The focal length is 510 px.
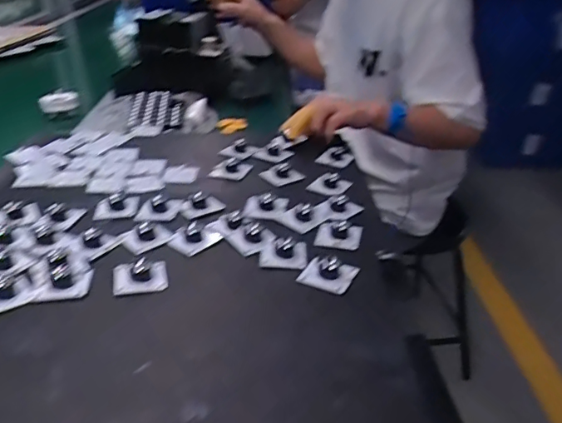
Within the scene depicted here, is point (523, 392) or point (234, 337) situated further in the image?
point (523, 392)

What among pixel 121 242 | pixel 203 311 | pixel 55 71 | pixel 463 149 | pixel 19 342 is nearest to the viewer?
pixel 19 342

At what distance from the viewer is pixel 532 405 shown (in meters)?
1.404

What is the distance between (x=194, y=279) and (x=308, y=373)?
0.145m

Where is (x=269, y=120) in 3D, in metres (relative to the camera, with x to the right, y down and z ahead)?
(-0.023, -0.191, 1.072)

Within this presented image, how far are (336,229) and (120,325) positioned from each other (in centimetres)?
23.6

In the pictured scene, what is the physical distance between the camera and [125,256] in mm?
491

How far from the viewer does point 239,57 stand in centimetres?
135.3

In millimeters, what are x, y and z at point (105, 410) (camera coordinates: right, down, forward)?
(-113, 128, 330)

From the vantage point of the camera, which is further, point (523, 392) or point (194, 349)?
point (523, 392)

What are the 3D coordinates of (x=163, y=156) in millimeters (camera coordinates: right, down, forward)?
(-169, -78, 737)

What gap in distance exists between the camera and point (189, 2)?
1186 mm

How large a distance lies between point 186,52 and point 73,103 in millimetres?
257

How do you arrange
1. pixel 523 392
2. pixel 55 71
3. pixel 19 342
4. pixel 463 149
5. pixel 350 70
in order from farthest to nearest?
pixel 55 71
pixel 523 392
pixel 350 70
pixel 463 149
pixel 19 342

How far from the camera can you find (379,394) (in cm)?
34.8

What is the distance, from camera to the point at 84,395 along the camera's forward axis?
340 millimetres

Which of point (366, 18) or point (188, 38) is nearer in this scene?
point (366, 18)

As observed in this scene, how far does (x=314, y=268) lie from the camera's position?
1.540 ft

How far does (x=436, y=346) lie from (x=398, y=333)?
97.1 centimetres

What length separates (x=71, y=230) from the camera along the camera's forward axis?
1.757ft

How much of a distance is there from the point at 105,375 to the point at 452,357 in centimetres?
116.0

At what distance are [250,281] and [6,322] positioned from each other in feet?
0.649

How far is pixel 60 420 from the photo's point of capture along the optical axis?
0.322 meters
